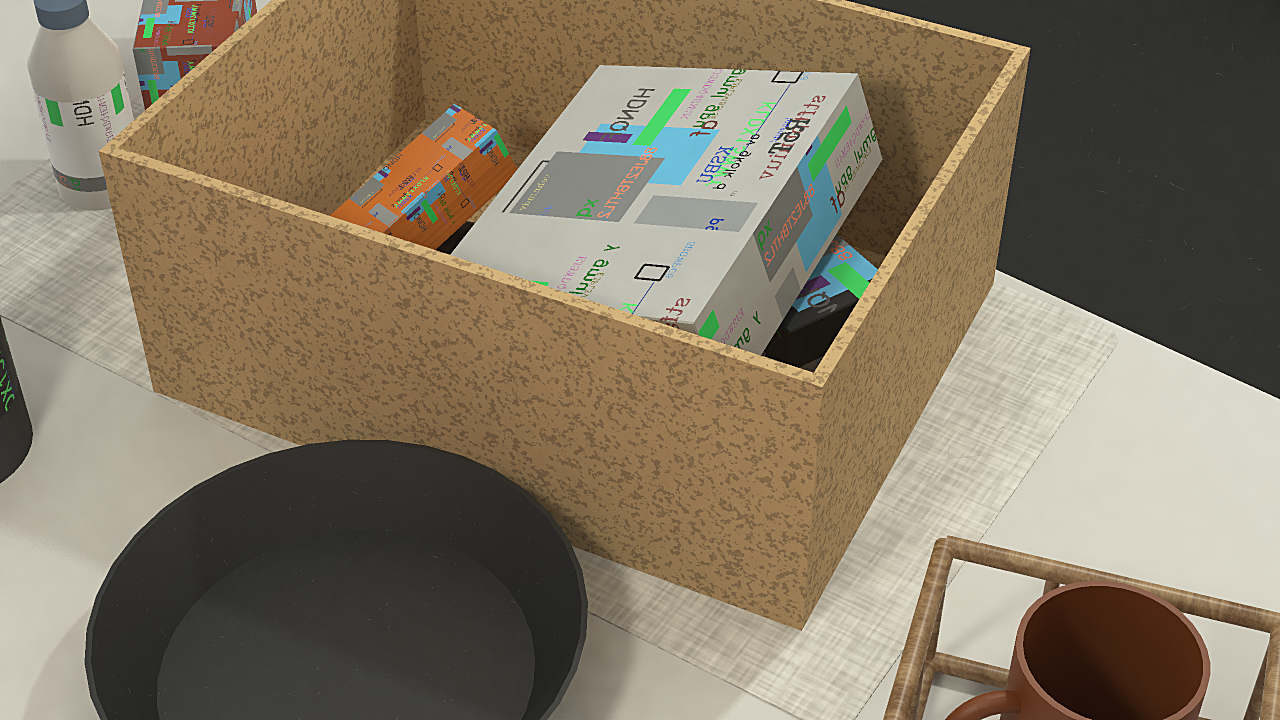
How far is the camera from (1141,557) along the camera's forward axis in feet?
3.436

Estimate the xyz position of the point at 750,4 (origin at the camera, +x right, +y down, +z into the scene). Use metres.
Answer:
(0.064, -0.205, 1.150)

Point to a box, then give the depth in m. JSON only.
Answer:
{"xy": [686, 195], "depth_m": 1.042}

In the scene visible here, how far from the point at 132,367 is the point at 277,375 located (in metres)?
0.125

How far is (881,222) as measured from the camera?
1207 millimetres

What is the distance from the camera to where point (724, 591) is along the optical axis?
101.8 centimetres

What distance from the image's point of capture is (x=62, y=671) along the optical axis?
992 mm

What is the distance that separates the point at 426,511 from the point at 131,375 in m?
0.218

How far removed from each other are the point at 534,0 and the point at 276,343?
0.296 m

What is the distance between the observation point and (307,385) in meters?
1.069

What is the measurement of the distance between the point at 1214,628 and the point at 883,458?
0.621 feet

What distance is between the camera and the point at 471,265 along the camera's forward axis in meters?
0.956

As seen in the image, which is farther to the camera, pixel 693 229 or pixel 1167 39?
pixel 1167 39

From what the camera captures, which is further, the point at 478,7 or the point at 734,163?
the point at 478,7

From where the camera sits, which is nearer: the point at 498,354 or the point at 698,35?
the point at 498,354

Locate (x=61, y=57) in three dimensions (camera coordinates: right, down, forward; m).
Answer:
(-0.345, -0.180, 1.191)

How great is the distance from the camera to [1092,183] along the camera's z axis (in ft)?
8.649

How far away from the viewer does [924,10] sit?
2.942 metres
